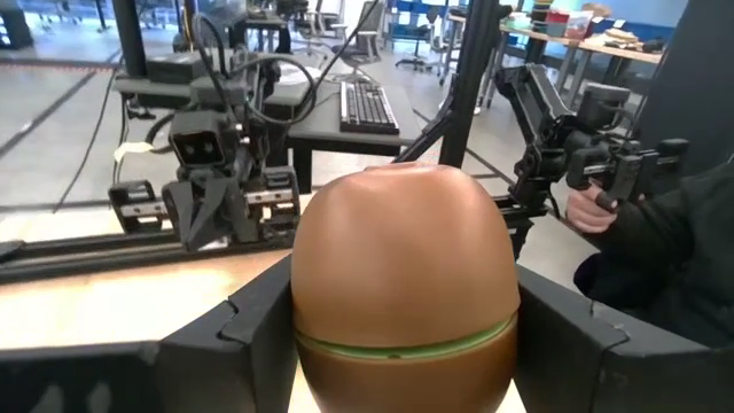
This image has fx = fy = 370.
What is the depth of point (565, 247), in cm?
230.4
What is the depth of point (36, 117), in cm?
302.0
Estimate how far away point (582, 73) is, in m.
3.663
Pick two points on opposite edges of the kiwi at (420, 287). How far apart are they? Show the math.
Real span ≈ 4.8 cm
Endpoints: (291, 287), (518, 287)
Span in pixels = 518 − 291 = 227 px
